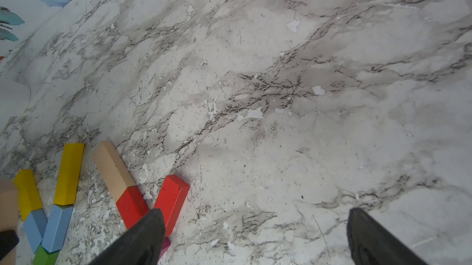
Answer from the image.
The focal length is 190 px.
<question>Estimate the left/right move needed to align the gripper with the red block seen at (173, 192).</question>
<answer>Left by 93 mm</answer>
<question>I want to know how far the red block seen at (173, 192) is from the camera.</question>
<answer>224 mm</answer>
